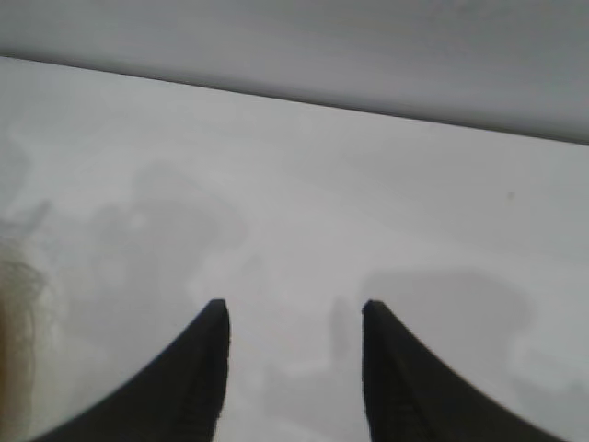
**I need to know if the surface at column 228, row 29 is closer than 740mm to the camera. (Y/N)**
Y.

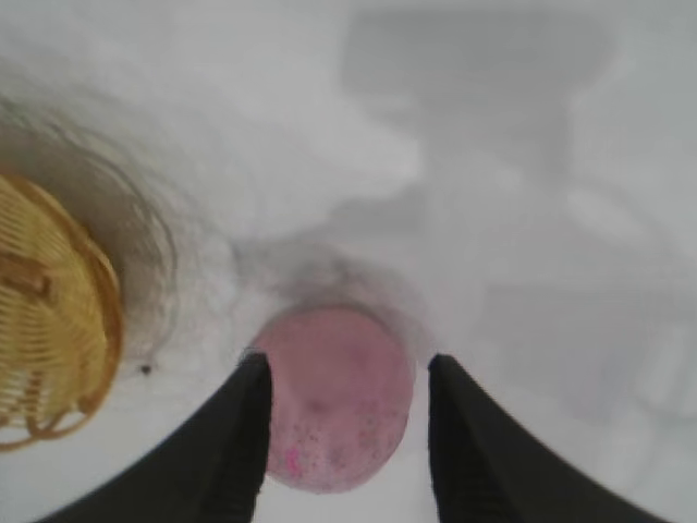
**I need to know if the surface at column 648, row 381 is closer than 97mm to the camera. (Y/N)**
N.

